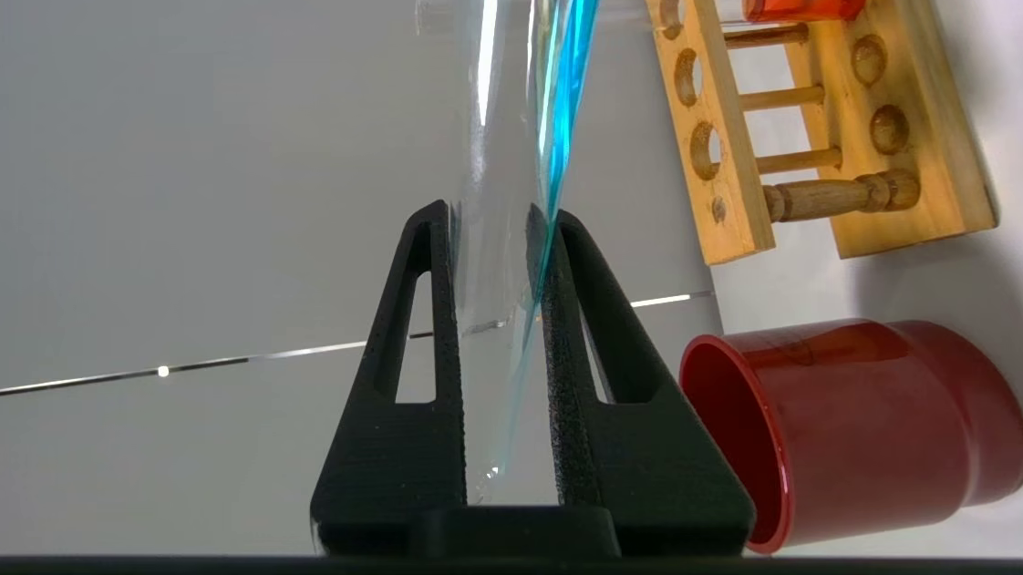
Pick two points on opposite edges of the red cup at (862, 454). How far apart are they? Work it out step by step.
Actual size ≈ 7.6 cm
Endpoints: (838, 320), (877, 531)
Size in the image = √((877 - 838)² + (531 - 320)²) = 215 px
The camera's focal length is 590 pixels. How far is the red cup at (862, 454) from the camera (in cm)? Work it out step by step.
Depth = focal length · actual size / size in the image = 590 · 7.6 / 215 = 20.9 cm
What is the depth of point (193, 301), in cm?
43.2
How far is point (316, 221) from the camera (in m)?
0.437
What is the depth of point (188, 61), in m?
0.457
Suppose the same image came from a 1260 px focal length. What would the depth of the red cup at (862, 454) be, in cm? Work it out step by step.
Depth = focal length · actual size / size in the image = 1260 · 7.6 / 215 = 44.5 cm
